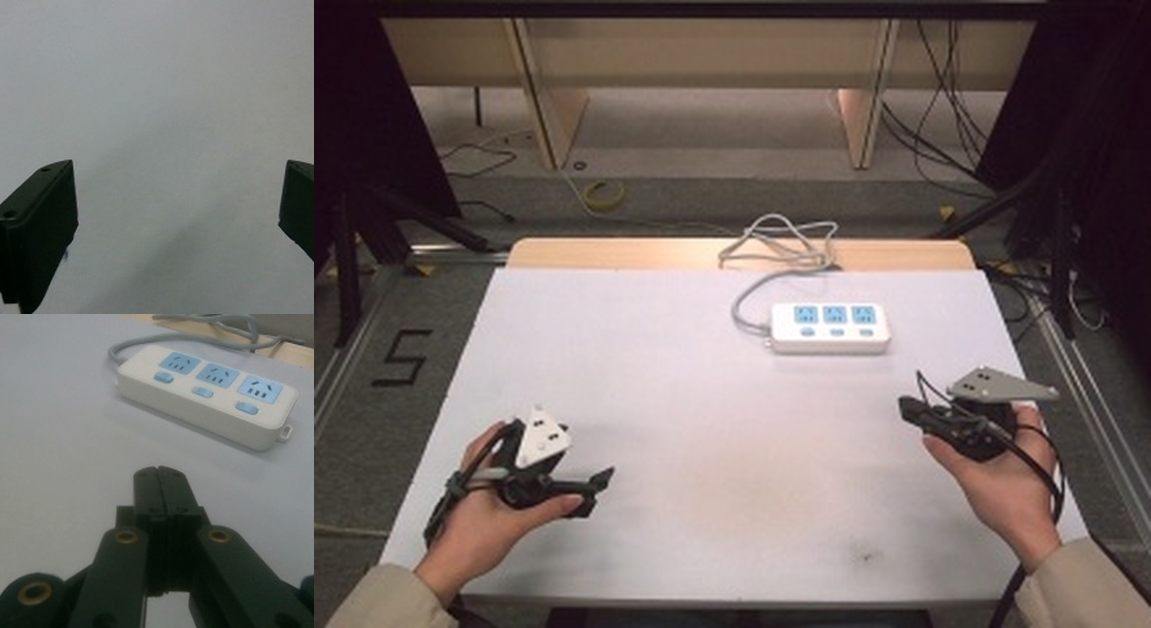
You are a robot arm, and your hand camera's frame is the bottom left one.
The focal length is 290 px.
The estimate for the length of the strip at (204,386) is 165 mm.
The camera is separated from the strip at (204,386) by 267 mm.
